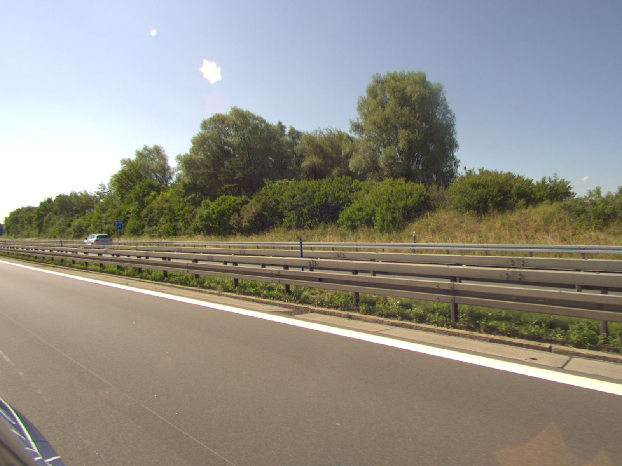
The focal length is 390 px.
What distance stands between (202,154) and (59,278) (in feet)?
133

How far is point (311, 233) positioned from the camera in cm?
3456

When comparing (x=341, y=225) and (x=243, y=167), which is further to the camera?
(x=243, y=167)

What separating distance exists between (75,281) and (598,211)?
79.3 feet

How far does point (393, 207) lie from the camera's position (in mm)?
29698

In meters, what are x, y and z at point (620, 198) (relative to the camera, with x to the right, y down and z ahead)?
(16.73, -1.81, 20.19)

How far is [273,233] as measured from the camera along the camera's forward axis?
1519 inches

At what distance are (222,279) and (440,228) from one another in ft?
62.2

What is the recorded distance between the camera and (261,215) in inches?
1606

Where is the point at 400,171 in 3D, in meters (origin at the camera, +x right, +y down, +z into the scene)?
(10.31, -6.95, 44.20)

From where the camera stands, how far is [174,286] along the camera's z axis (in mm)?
11703

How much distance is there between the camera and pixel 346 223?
105 ft

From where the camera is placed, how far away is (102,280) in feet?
44.4

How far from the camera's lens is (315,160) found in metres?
58.6

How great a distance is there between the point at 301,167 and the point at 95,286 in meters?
47.3

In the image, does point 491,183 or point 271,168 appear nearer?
point 491,183

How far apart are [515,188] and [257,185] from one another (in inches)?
1185

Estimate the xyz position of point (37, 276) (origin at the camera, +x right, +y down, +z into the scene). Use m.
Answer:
(-10.99, 1.69, 16.16)

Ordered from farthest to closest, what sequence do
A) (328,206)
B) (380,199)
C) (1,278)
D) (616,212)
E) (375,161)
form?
1. (375,161)
2. (328,206)
3. (380,199)
4. (616,212)
5. (1,278)

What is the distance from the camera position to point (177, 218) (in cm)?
5281

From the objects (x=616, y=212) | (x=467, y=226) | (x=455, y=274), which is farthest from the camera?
(x=467, y=226)

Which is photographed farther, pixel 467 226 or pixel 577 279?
pixel 467 226

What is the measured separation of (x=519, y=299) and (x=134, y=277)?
42.0ft
